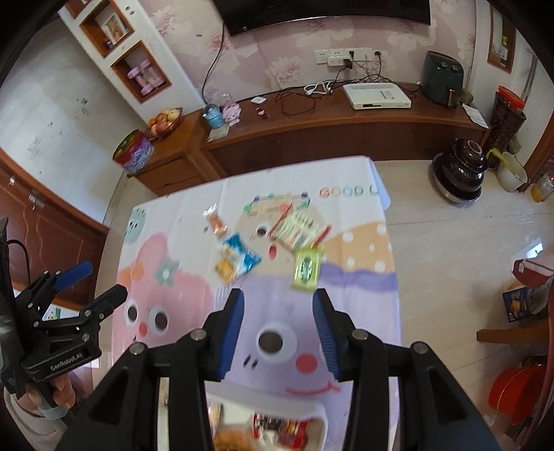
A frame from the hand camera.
the green packet width across: 1.5 inches.
depth of the green packet: 12.4 inches.
max dimension of the green packet: 2.5 inches.
